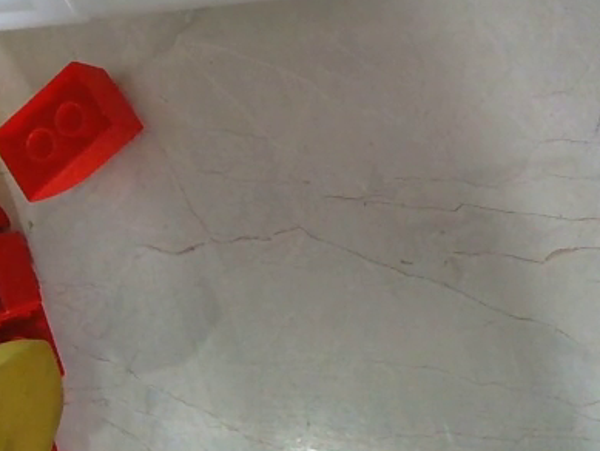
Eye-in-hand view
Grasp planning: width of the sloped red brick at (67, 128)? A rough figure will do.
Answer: 35 millimetres.
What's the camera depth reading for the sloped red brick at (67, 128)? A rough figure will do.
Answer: 229 millimetres.
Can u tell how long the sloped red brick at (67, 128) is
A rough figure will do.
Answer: 52 millimetres.
